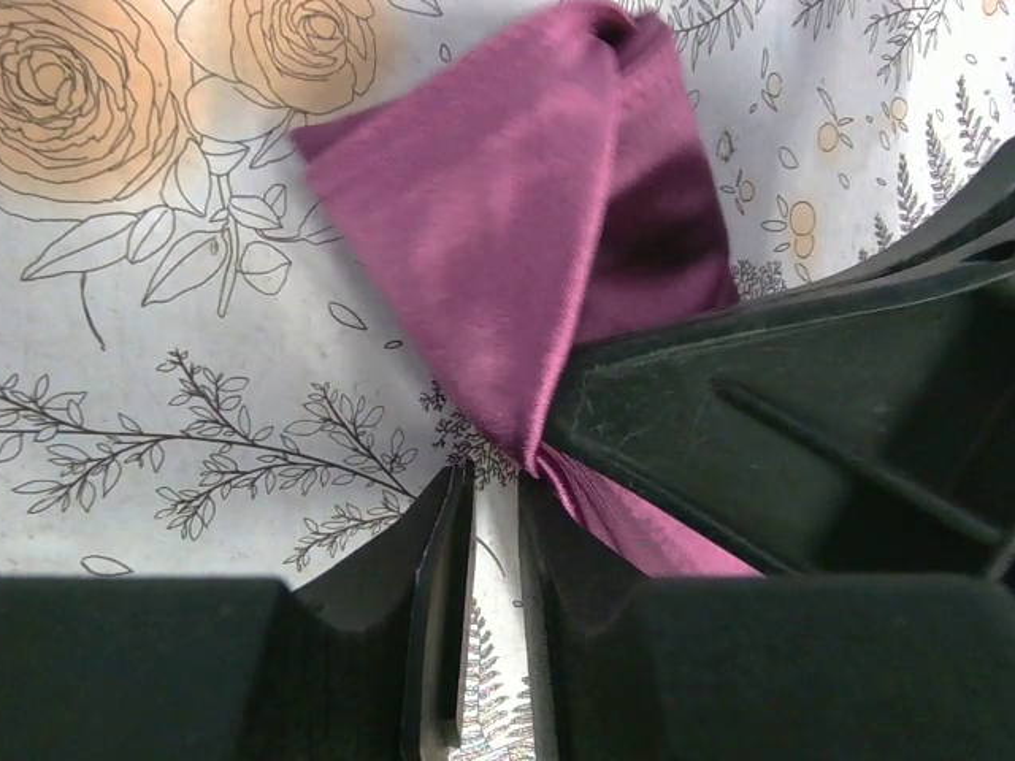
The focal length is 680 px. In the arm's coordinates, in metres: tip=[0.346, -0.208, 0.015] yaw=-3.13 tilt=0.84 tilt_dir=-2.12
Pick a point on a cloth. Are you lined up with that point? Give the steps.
Cloth: pixel (527, 210)
Spot straight below the gripper: (475, 465)
Gap right in the image ≈ 0.001 m
Gap up in the image ≈ 0.055 m
Image right, in the arm's axes = (cos(yaw), sin(yaw)) = (cos(-3.13), sin(-3.13)) = (-1.000, -0.012)
Image up, in the arm's axes = (-sin(yaw), cos(yaw)) = (0.012, -1.000)
Move = gap right * image right + gap up * image up = 0.001 * (-1.000, -0.012) + 0.055 * (0.012, -1.000) = (0.000, -0.055) m
Goal = tip + move = (0.346, -0.208) + (0.000, -0.055) = (0.346, -0.263) m
Distance to move = sqrt(0.000^2 + (-0.055)^2) = 0.055 m
Lined up (within 0.02 m)? 0.055 >= 0.02, so no
